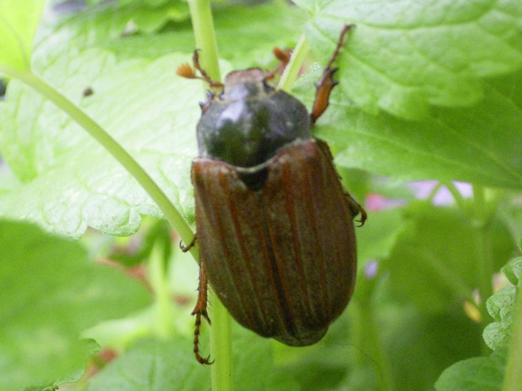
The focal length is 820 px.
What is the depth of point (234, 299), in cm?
8.2
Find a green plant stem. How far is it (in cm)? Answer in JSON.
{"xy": [111, 150], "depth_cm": 7.9}
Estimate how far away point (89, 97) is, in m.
0.105
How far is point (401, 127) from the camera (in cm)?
7.8
